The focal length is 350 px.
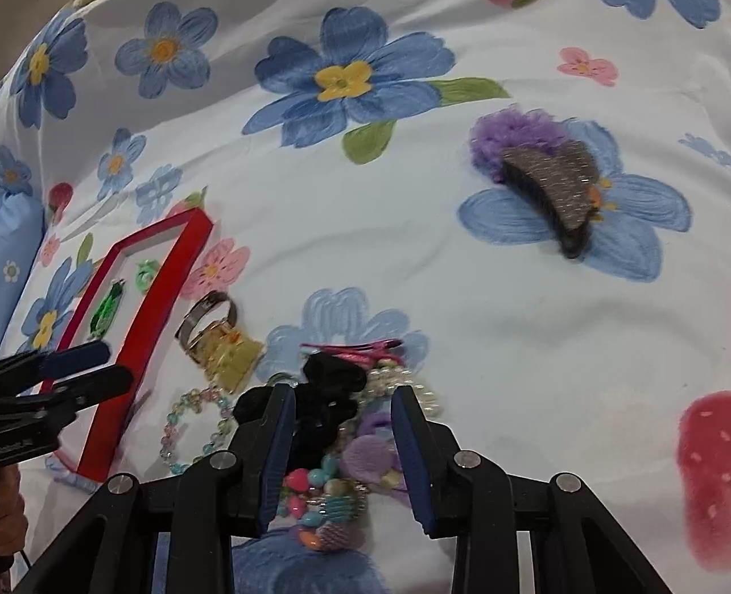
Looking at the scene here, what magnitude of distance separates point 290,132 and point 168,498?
392mm

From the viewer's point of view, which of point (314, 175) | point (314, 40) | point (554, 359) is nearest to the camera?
point (554, 359)

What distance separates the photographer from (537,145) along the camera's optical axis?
0.214 meters

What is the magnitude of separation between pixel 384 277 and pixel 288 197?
14.0cm

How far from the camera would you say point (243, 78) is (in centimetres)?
42.4

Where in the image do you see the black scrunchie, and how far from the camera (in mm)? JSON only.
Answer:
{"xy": [325, 396], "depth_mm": 162}

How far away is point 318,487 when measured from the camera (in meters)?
0.153

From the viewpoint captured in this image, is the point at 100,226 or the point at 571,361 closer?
the point at 571,361

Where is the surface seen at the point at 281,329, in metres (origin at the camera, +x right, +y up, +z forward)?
(-0.056, -0.022, 0.231)

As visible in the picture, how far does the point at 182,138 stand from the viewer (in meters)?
0.456

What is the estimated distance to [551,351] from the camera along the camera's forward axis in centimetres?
16.2

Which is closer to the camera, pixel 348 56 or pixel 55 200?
pixel 348 56

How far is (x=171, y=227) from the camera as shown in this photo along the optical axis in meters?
0.363

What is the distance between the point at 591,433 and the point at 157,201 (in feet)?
1.827

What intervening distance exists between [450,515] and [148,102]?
2.093 ft

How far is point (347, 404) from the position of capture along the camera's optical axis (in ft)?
0.519

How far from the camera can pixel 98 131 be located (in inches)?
17.72

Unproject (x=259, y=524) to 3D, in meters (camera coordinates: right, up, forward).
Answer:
(-0.022, -0.049, 0.062)
